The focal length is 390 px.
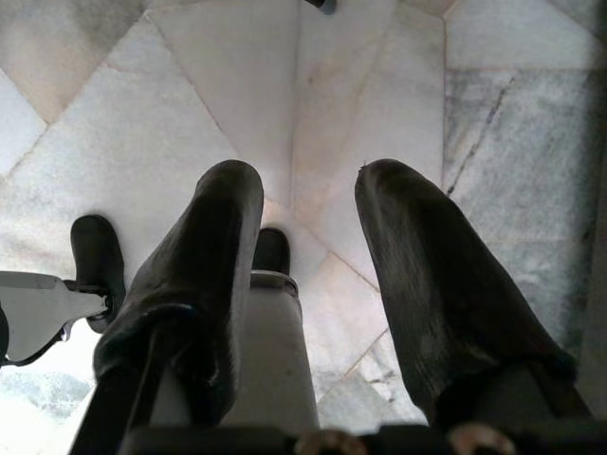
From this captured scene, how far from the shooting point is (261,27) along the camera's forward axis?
0.61 metres

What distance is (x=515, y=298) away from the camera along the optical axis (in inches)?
2.95

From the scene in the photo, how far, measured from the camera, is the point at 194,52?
0.61 meters

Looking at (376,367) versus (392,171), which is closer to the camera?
(392,171)

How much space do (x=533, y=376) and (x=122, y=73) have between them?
68.7cm

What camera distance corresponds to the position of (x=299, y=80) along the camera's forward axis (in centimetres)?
61.7

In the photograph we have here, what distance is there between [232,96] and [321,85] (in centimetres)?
14.5

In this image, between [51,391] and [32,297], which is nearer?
[32,297]

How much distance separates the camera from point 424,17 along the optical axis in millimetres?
616

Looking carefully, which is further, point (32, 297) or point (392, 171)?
point (32, 297)

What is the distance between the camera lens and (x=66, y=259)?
633 mm

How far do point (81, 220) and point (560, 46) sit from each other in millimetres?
842

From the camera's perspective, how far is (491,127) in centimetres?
63.9

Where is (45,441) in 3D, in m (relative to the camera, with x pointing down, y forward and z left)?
(0.381, 0.666, 0.447)

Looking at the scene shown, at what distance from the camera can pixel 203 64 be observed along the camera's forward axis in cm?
61.1

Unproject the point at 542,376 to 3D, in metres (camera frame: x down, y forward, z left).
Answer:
(0.027, 0.068, -0.043)

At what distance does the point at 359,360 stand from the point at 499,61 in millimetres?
557

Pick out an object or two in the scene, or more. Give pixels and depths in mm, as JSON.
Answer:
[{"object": "tiled floor", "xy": [248, 66], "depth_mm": 613}]
